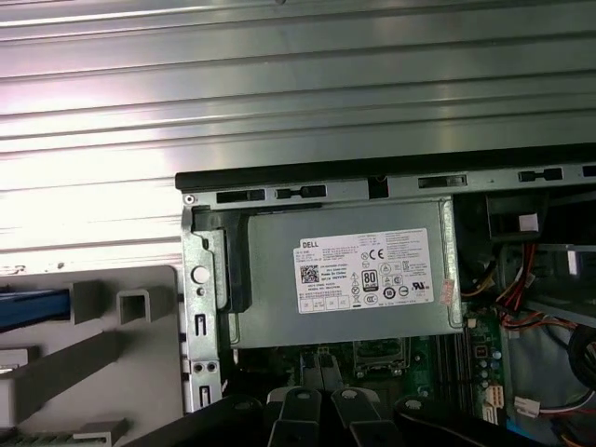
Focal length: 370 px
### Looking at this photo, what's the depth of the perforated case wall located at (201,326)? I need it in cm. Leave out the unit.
19.7

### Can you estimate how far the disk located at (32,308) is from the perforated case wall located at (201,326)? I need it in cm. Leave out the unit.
18.4

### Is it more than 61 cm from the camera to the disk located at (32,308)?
no

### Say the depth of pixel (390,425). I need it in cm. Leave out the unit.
9.2

